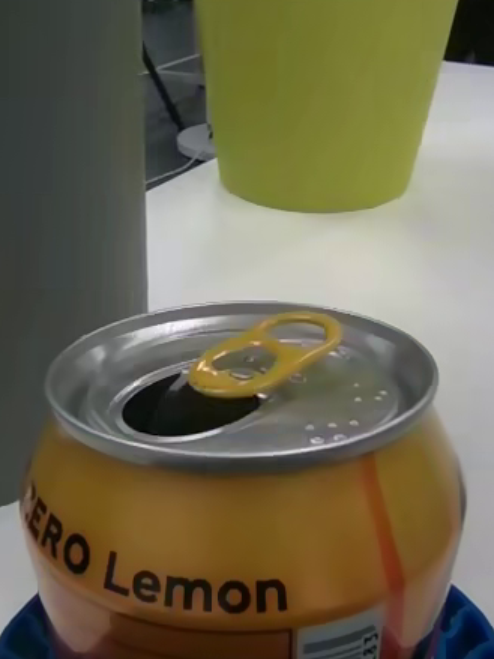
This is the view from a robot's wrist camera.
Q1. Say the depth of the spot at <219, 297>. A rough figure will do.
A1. Approximately 353 mm.

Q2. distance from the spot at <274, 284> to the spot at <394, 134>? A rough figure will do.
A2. Somewhere around 157 mm.

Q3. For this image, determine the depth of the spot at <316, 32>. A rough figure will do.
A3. Estimated at 374 mm.

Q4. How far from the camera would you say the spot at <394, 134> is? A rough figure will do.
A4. About 433 mm.

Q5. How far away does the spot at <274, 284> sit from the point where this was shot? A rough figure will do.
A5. The camera is 366 mm from the spot at <274, 284>.

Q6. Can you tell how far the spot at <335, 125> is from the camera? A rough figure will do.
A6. Depth: 411 mm.

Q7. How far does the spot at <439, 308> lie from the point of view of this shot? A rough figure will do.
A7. Looks like 341 mm.

